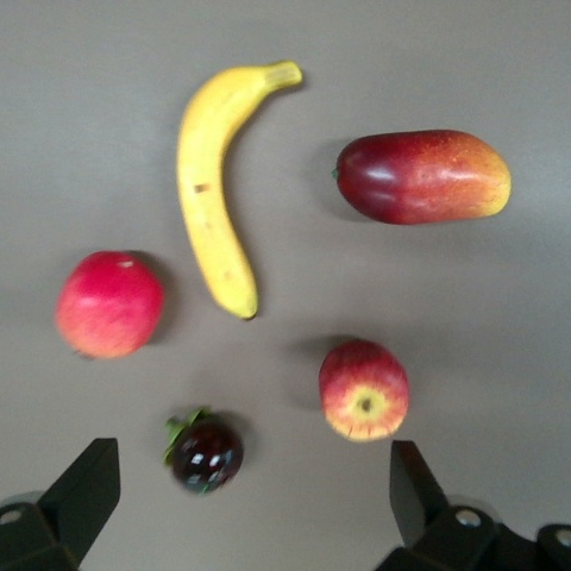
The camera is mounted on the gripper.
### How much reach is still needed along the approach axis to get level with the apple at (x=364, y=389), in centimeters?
The apple at (x=364, y=389) is 16 centimeters ahead.

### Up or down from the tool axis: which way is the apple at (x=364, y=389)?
Shift down.

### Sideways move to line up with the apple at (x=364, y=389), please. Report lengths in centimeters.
Something like 7 centimeters to the right.

